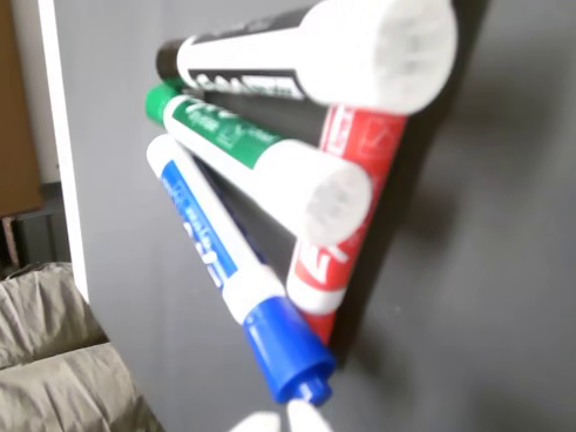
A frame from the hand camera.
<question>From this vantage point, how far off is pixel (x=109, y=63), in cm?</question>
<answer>Approx. 22.1 centimetres.</answer>
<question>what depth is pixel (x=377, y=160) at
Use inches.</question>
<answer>Approx. 3.1 inches.</answer>
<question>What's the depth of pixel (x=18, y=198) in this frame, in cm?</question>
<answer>Approx. 65.9 centimetres.</answer>
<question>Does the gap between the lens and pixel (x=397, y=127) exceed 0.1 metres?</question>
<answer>No.</answer>
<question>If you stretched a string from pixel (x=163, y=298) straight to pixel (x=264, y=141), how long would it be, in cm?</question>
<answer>Approx. 18.4 centimetres.</answer>
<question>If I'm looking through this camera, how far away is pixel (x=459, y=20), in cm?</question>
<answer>Approx. 7.4 centimetres.</answer>
